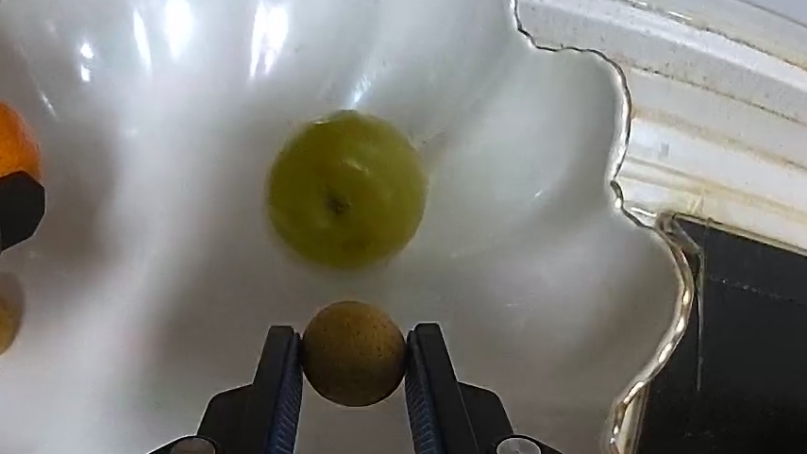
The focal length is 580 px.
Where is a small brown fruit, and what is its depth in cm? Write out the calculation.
Position in the image: (352, 343)
Opposite edges: (353, 301), (353, 406)
Size in the image = 406 - 301 = 105 px
Real size ≈ 2.2 cm
Distance = focal length * real size / size in the image = 580 * 2.2 / 105 = 12.2 cm
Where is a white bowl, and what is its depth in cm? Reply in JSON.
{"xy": [163, 61], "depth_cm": 22.4}
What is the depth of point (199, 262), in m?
0.195
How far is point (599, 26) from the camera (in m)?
0.204
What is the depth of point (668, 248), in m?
0.121
